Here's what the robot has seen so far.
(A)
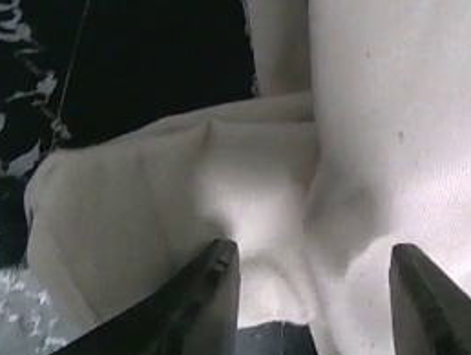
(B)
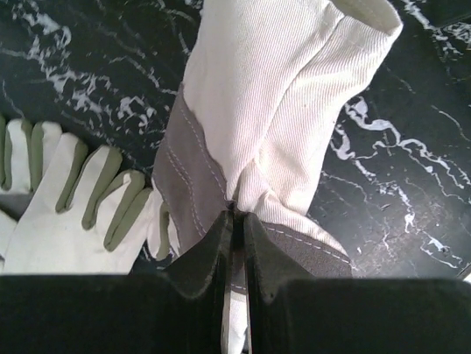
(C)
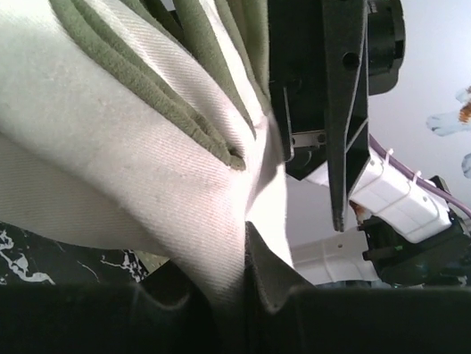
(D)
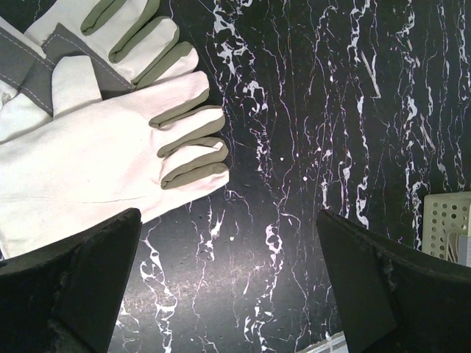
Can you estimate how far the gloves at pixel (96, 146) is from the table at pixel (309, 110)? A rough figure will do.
283 millimeters
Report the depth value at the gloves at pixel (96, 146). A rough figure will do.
283 millimeters
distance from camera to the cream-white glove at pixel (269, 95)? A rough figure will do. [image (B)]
135 millimeters
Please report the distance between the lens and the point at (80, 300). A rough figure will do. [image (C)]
33 millimeters
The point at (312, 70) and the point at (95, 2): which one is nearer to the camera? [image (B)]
the point at (312, 70)
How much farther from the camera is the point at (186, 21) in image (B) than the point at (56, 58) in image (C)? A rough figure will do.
295 millimeters
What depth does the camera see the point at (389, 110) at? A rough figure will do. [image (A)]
138 millimeters
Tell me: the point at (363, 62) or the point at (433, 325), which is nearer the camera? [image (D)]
the point at (433, 325)
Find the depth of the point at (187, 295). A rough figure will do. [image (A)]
110 millimeters
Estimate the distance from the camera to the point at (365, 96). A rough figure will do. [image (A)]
136 millimeters
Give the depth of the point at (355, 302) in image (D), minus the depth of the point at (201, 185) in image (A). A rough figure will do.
-42 millimeters
